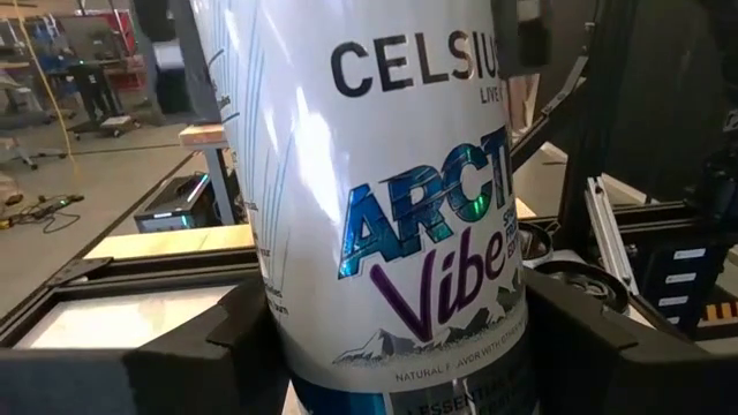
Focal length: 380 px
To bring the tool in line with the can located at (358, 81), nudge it left.
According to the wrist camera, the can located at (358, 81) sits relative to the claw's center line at 0.05 m up.
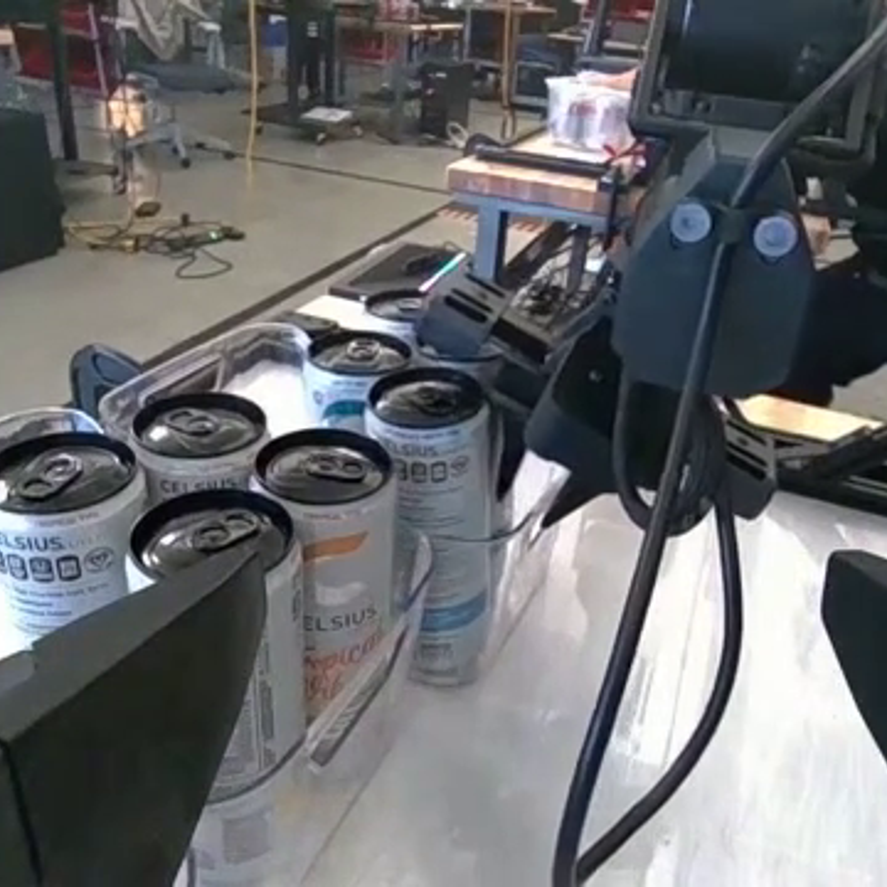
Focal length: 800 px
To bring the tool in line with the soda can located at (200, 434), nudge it left.
